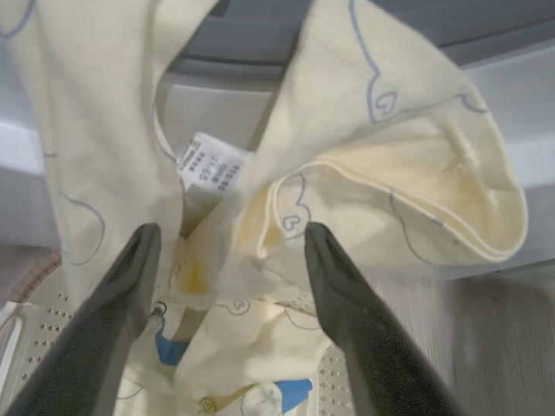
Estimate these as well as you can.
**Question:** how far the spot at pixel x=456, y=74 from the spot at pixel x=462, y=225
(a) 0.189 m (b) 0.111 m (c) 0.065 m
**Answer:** c

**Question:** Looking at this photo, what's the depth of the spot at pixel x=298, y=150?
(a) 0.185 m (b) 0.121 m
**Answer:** b

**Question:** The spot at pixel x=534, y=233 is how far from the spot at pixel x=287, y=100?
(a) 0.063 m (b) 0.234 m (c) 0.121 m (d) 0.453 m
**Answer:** b

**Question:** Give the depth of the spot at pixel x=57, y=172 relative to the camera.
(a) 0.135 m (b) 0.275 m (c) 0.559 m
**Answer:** a

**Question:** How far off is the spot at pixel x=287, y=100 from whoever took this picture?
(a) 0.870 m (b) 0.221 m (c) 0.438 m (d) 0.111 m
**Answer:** d

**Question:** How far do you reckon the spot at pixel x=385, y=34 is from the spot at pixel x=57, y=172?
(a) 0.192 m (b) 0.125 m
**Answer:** b

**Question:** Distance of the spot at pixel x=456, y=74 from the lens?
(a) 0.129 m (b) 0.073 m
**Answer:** a

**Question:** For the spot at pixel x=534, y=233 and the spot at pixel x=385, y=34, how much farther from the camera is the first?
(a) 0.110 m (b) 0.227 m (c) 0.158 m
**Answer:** c

